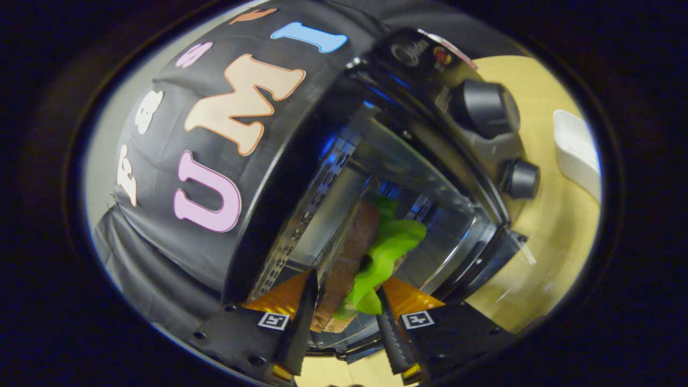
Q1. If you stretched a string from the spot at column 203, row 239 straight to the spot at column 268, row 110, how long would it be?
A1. 0.591 meters

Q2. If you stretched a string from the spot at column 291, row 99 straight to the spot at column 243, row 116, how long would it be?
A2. 0.162 meters

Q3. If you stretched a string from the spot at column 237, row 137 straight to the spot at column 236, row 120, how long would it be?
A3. 0.063 meters

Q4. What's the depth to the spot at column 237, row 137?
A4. 0.431 meters

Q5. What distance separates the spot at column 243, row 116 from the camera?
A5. 0.413 meters

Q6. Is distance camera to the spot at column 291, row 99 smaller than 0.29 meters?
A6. no

